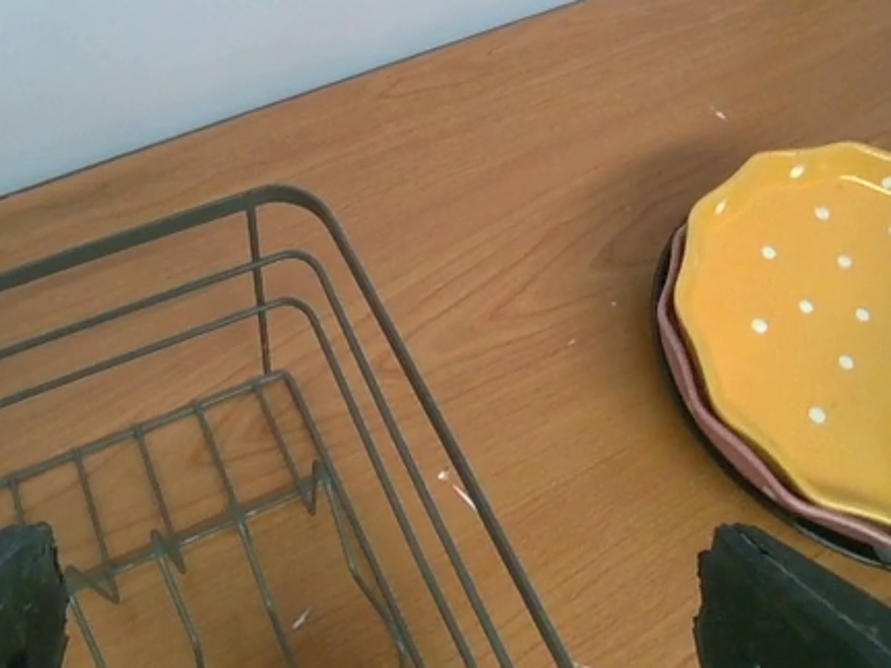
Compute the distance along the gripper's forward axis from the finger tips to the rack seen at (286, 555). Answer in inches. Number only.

8.0

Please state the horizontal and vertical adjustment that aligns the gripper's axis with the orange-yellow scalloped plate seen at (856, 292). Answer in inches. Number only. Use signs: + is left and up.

-9.0, -3.7

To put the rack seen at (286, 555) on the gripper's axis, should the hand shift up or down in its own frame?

down

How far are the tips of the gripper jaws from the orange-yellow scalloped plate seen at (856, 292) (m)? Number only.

0.372

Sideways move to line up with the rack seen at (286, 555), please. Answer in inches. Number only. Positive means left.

+1.6

